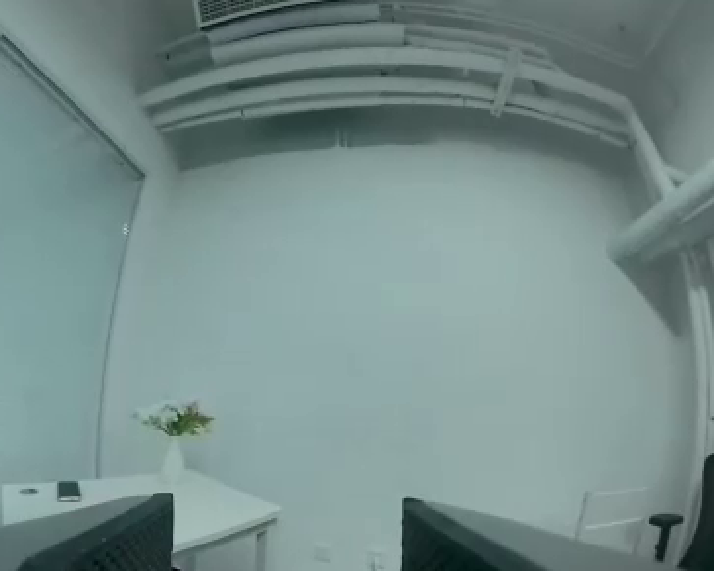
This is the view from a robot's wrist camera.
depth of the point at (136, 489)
0.684 meters

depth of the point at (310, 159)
1.841 meters

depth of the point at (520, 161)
1.850 meters

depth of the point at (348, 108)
2.014 meters

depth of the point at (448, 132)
1.925 meters

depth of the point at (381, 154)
1.849 meters

